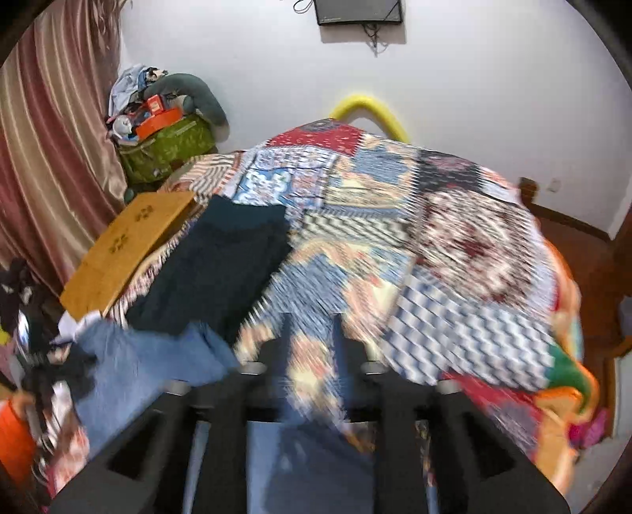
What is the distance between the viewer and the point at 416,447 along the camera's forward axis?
0.044 m

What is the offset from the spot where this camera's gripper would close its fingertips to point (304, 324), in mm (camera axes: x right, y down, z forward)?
(-6, 32, 133)

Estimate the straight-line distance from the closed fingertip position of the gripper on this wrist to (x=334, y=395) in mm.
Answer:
126

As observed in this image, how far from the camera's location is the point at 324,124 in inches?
23.03

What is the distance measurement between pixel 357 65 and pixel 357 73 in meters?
0.043

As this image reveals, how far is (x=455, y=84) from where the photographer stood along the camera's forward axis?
2.580 ft

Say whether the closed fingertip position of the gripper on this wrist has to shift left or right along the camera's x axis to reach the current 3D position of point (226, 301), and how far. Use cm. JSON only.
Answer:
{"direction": "left", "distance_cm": 9.9}

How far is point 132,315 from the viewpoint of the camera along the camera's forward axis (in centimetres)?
34.2

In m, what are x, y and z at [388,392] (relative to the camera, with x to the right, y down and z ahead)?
(0.026, 0.042, 0.068)

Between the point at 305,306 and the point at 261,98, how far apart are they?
138.1cm

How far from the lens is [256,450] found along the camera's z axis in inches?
6.35

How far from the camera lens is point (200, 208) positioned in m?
0.727

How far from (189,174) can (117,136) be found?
3.329ft

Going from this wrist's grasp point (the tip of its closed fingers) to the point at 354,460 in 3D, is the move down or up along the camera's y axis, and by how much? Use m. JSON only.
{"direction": "down", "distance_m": 0.130}

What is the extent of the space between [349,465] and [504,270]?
11.95 inches

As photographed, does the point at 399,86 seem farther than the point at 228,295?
Yes

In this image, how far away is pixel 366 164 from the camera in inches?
19.79

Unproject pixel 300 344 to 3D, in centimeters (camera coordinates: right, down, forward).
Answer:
(-0.9, 8.6, 24.8)

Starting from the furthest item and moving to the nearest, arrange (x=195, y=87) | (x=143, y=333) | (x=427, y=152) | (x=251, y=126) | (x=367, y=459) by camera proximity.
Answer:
(x=251, y=126) > (x=195, y=87) > (x=427, y=152) > (x=143, y=333) > (x=367, y=459)

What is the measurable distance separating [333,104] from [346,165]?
0.890 metres

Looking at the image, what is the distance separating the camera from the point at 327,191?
1.533 feet

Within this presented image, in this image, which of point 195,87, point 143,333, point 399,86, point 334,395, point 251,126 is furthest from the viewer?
point 251,126

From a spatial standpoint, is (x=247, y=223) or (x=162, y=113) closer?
(x=247, y=223)

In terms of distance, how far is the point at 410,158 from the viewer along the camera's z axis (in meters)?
0.472

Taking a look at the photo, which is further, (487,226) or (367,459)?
(487,226)

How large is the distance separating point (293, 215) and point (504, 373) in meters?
0.461

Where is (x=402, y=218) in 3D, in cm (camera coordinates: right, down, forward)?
(16.1, -7.7, 39.7)
